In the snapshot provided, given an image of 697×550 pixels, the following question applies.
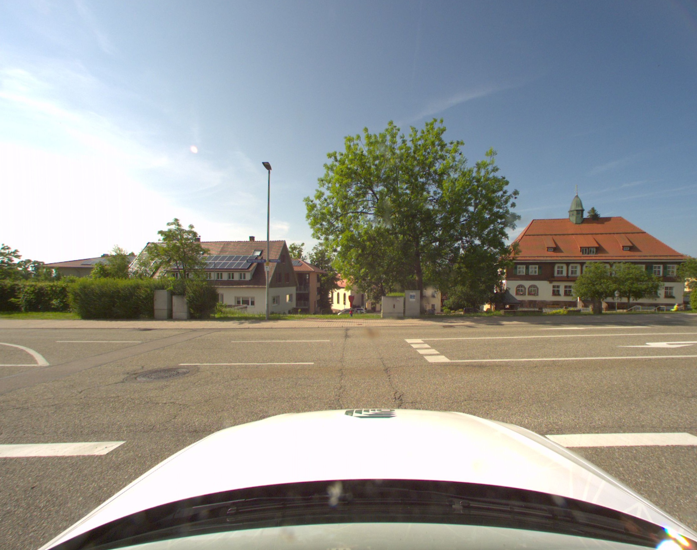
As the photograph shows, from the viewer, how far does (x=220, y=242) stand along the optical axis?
46.1 m

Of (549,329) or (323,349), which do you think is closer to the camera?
(323,349)

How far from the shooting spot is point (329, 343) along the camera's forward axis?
30.1ft

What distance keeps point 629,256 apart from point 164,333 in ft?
218

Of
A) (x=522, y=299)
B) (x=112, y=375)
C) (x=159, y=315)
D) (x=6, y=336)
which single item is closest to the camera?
(x=112, y=375)

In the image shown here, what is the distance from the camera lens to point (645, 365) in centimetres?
586

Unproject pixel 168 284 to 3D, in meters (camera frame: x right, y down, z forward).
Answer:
(-9.45, 0.52, 16.75)

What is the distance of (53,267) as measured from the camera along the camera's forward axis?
5562 cm

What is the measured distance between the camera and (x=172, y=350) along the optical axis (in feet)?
27.7

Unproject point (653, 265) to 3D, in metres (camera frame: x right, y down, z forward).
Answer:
(50.89, -1.59, 48.46)

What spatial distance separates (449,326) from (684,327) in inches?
353

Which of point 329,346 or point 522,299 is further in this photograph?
point 522,299

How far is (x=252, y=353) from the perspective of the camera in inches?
314

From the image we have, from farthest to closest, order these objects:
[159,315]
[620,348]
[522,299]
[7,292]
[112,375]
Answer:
[522,299] > [7,292] > [159,315] > [620,348] > [112,375]

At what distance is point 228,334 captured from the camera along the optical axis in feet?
38.7

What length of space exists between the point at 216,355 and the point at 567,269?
203 feet

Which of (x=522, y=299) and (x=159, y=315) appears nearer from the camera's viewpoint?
(x=159, y=315)

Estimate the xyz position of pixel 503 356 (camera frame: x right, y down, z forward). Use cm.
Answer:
(367, 190, 698)

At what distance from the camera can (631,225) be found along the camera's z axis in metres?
54.0

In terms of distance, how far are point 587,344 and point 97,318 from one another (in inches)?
877

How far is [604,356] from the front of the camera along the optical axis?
6743mm

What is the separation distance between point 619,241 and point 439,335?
6185 cm

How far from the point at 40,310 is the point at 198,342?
2349 centimetres
